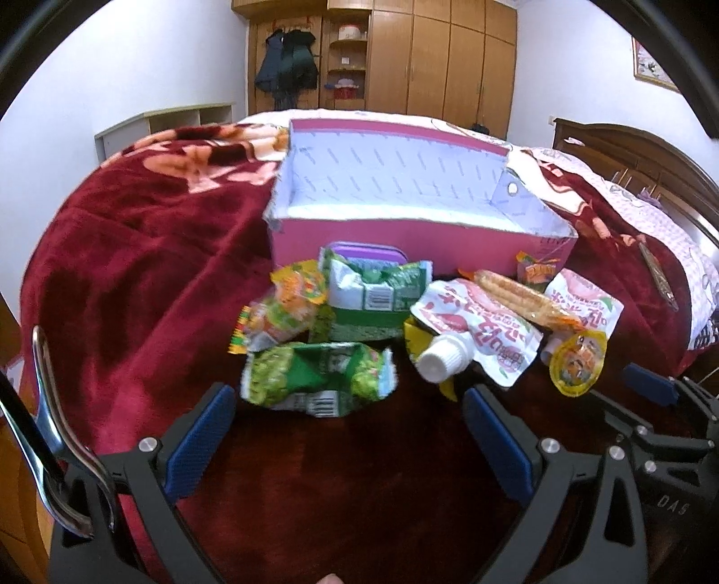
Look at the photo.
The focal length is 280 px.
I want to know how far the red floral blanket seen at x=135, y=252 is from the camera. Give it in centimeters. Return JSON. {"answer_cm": 18}
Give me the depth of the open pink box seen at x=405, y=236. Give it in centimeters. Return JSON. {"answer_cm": 18}
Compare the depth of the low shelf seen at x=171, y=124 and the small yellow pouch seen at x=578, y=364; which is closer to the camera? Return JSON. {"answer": "small yellow pouch"}
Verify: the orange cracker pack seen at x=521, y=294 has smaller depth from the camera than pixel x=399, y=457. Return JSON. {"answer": false}
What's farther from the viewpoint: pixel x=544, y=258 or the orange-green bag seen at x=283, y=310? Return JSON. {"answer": "pixel x=544, y=258"}
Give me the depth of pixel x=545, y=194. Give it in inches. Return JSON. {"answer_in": 19}
